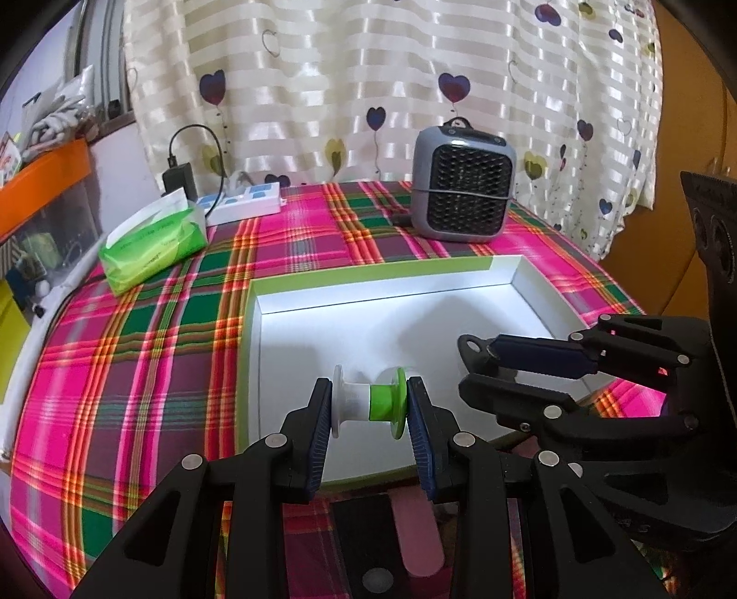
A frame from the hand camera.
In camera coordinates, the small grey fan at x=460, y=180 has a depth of 26 cm.
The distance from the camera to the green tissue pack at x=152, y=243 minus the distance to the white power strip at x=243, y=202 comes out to -10 cm.
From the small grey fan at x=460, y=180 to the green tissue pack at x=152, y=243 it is 35 cm.
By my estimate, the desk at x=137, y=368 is 17 cm from the camera.
